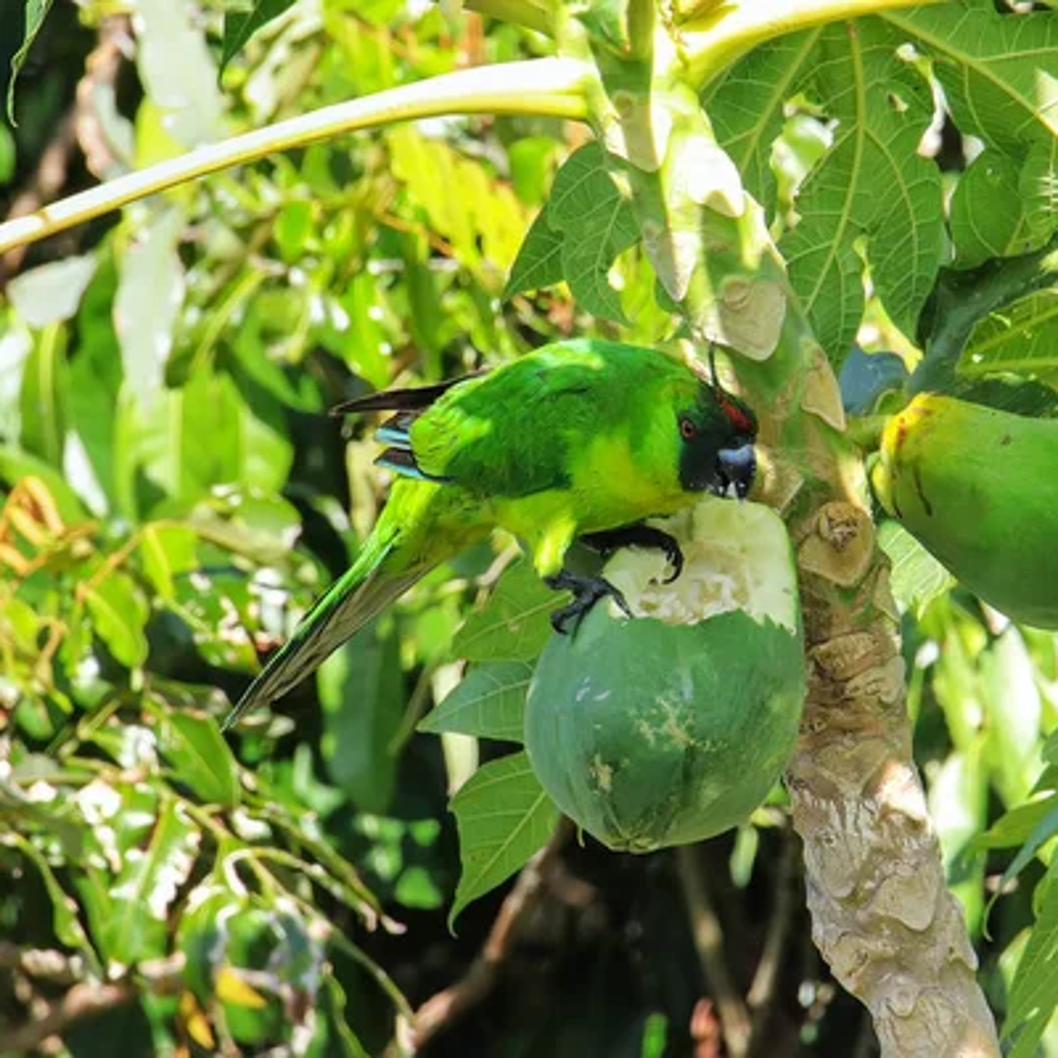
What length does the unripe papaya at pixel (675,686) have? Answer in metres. about 0.15m
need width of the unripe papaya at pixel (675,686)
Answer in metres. about 0.11m
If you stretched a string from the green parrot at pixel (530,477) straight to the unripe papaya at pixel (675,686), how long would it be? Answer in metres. about 0.34m
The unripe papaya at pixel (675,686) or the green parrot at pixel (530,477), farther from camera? the green parrot
